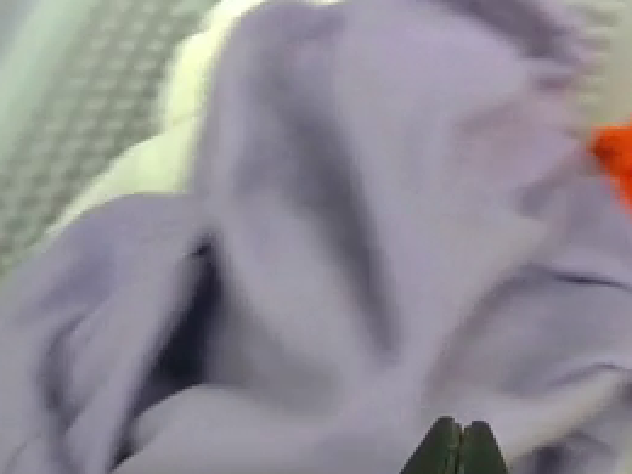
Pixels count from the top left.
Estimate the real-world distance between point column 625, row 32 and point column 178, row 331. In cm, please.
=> About 22.1 cm.
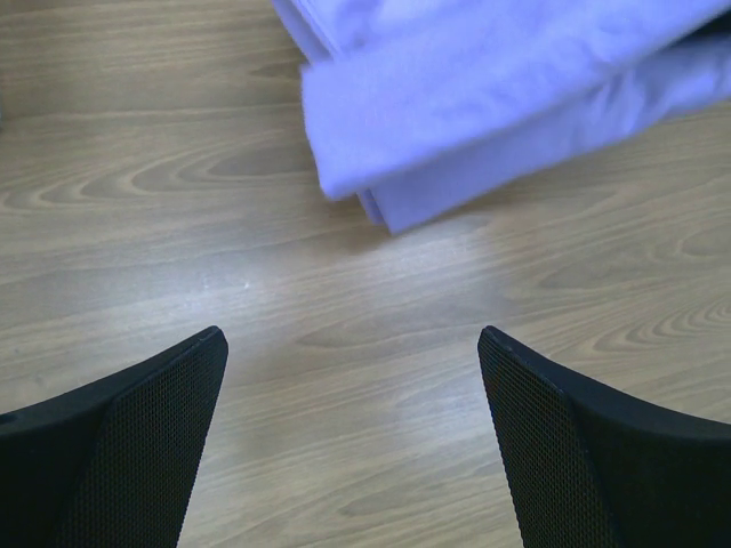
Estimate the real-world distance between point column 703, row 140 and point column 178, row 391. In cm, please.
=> About 53.6 cm.
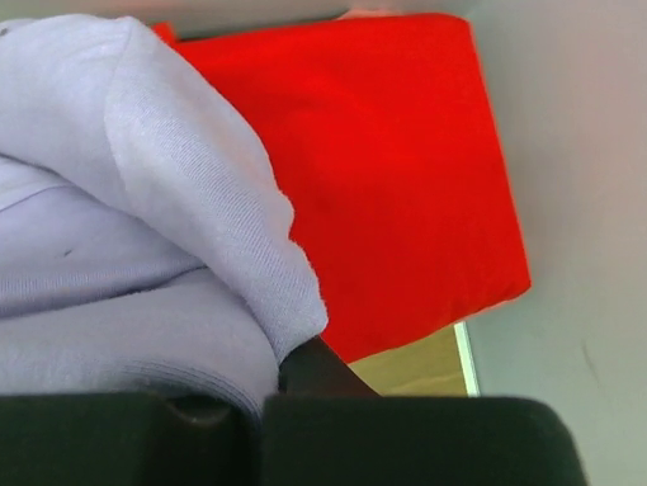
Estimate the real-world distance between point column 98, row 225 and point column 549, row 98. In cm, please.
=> About 28.6 cm.
